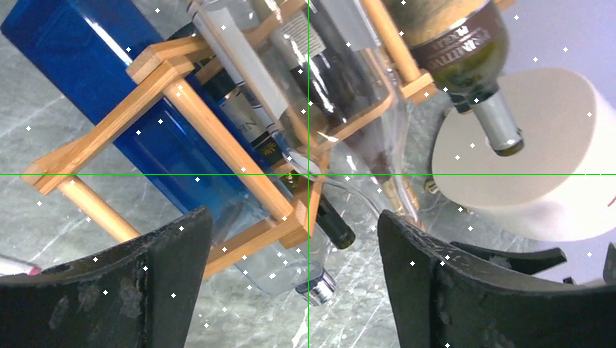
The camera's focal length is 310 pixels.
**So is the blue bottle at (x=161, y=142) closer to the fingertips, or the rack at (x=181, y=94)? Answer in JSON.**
{"estimate": "rack"}

